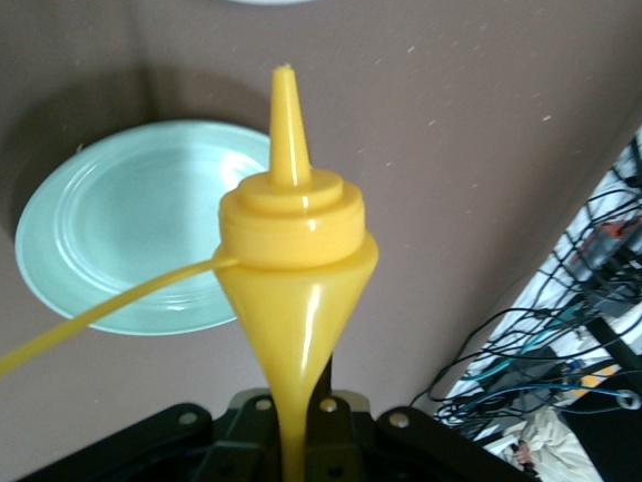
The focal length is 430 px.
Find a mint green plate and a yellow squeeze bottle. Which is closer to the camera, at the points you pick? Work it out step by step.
Mint green plate: at (126, 214), depth: about 28.2 cm
Yellow squeeze bottle: at (298, 248), depth: about 10.1 cm
Depths: 10.1 < 28.2
Answer: yellow squeeze bottle
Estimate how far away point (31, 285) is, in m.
0.265
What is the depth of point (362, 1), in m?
0.251
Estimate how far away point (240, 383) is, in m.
0.511
